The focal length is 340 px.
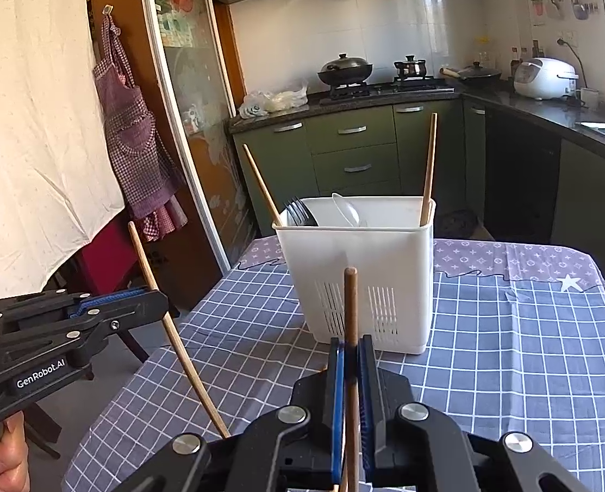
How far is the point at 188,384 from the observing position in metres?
0.371

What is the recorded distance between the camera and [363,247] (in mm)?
278

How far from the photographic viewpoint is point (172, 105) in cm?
114.1

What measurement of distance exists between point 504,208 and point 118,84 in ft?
5.808

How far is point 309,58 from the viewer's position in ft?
6.513

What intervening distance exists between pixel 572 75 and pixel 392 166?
1.133 m

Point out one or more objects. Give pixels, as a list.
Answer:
- darker wooden chopstick (351, 312)

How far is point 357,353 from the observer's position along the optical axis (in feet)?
0.370

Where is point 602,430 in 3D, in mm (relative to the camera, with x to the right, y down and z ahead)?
(268, 167, 176)

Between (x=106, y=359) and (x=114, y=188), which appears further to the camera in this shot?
(x=106, y=359)

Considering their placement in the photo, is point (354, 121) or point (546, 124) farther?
point (354, 121)

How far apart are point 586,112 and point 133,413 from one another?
1.648m

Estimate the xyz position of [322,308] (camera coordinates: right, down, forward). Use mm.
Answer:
(21, 65, 345)

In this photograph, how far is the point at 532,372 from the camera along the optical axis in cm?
26.3

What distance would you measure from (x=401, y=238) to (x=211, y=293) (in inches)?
14.59

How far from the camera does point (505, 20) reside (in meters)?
1.472

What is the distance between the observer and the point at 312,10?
1.813m

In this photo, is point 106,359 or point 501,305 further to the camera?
point 106,359
